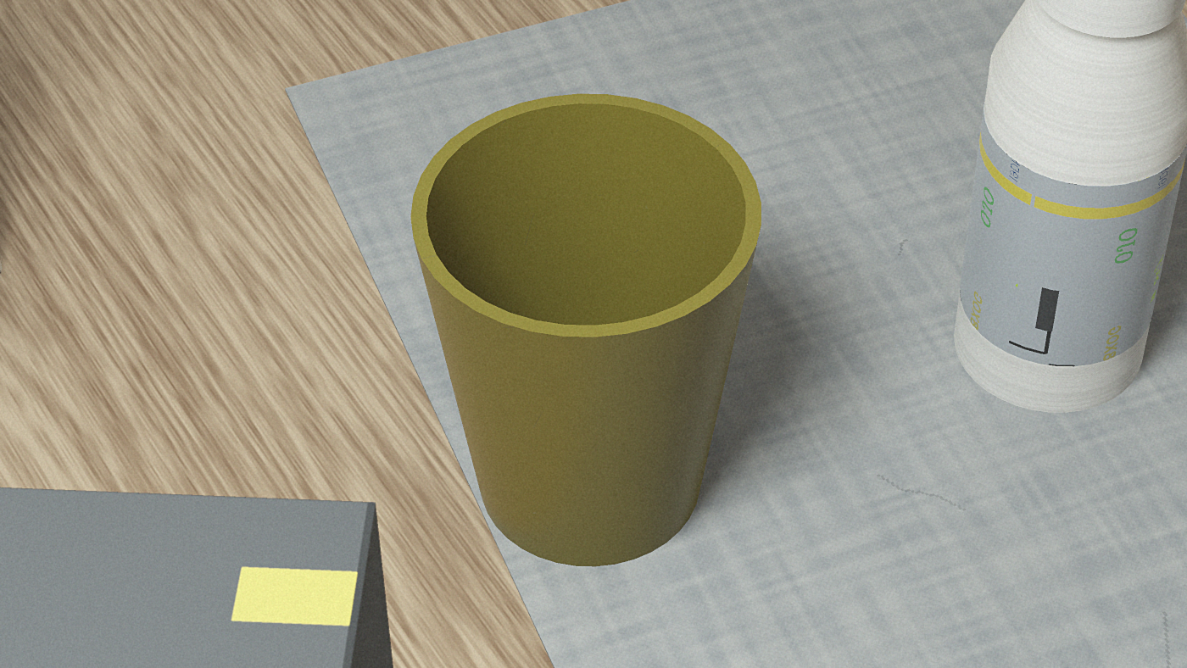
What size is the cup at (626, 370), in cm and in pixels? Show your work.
Physical size ≈ 9.6 cm
Endpoints: (554, 96), (671, 538)
Size in pixels = √((671 - 554)² + (538 - 96)²) = 457 px
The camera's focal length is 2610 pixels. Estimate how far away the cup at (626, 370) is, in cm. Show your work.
Distance = focal length · physical size / size in pixels = 2610 · 9.6 / 457 = 54.8 cm
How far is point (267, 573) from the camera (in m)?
0.304
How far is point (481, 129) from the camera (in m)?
0.518
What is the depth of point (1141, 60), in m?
0.508
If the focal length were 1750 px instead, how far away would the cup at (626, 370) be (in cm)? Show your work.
Distance = focal length · physical size / size in pixels = 1750 · 9.6 / 457 = 36.8 cm
